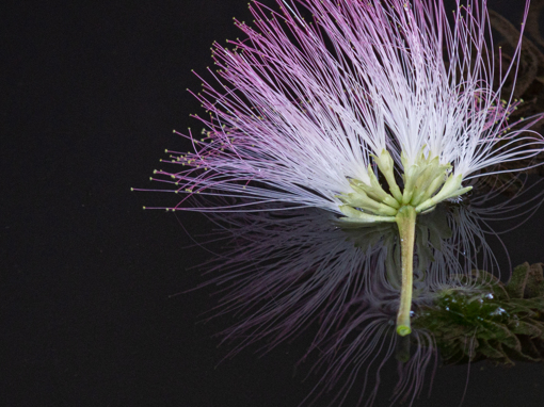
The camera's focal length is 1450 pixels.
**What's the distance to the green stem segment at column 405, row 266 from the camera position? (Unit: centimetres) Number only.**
16.6

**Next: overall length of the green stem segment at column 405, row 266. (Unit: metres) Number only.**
0.015

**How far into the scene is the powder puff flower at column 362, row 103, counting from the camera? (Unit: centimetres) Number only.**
18.7

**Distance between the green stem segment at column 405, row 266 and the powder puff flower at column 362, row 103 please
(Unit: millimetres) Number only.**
29

